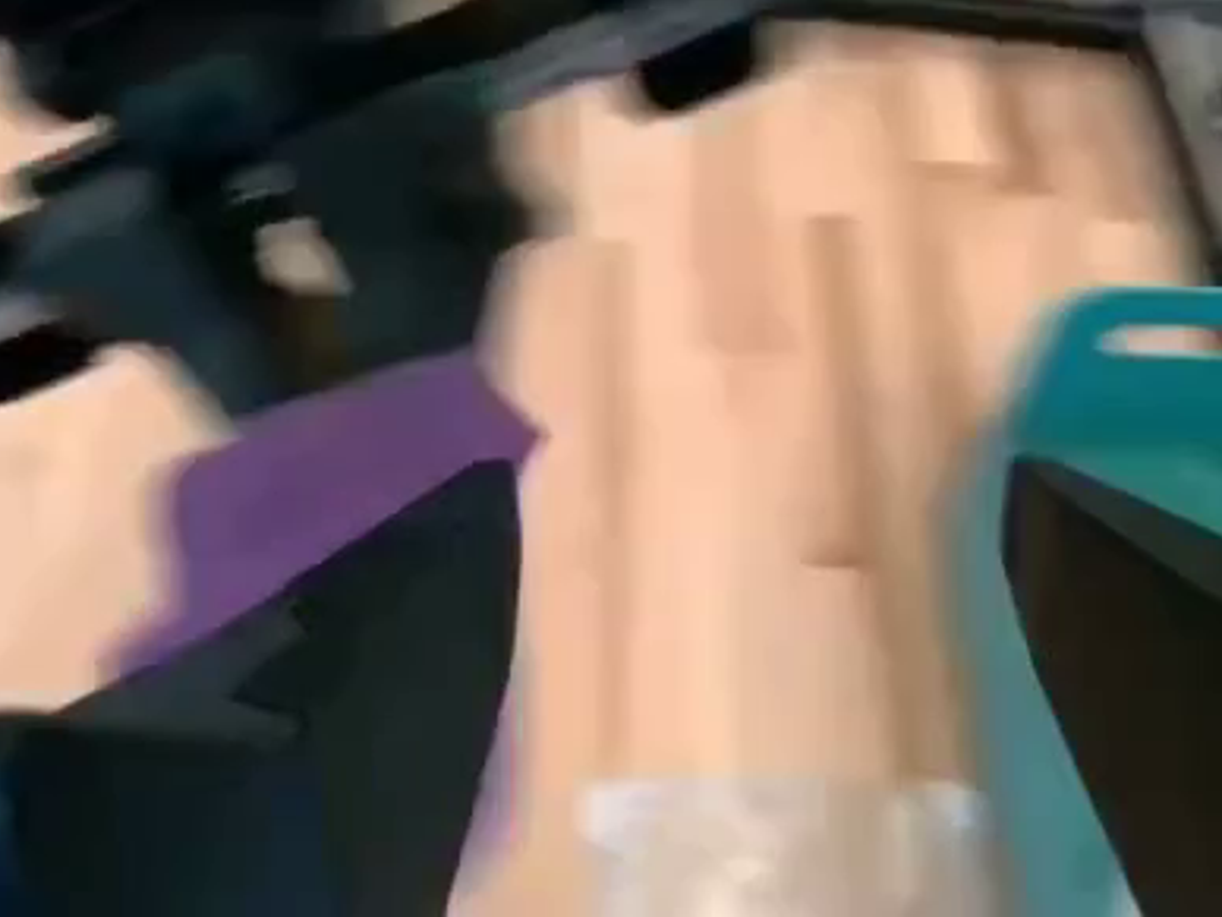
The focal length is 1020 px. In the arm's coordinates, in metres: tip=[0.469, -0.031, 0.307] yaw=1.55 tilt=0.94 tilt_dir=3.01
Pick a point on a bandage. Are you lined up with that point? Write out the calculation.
Bandage: at (313, 524)
Spot straight below the gripper: (577, 852)
Offset right in the image ≈ -0.055 m
Offset up in the image ≈ 0.014 m
Image right, in the arm's axes = (cos(yaw), sin(yaw)) = (cos(1.55), sin(1.55)) = (0.021, 1.000)
Image up, in the arm's axes = (-sin(yaw), cos(yaw)) = (-1.000, 0.021)
Move = offset right × image right + offset up × image up = -0.055 × (0.021, 1.000) + 0.014 × (-1.000, 0.021) = (-0.015, -0.055) m
Goal = tip + move = (0.469, -0.031) + (-0.015, -0.055) = (0.454, -0.086) m
Distance to move = √((-0.015)² + (-0.055)²) = 0.057 m
Lined up (within 0.02 m)? 0.057 ≥ 0.02, so no
